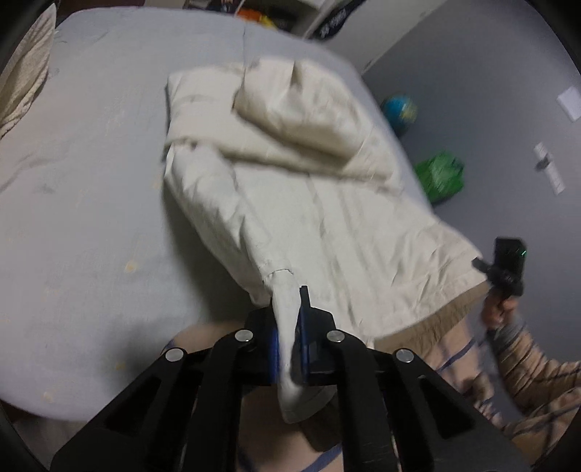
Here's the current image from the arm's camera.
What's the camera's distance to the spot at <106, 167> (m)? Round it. 0.20 m
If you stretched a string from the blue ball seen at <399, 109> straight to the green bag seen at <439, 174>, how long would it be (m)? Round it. 0.58 m
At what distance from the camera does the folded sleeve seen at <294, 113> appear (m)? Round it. 0.30 m
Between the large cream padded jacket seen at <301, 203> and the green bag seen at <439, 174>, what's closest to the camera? The large cream padded jacket
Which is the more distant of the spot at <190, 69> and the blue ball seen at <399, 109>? The blue ball seen at <399, 109>
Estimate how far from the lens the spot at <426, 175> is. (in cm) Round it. 132 cm
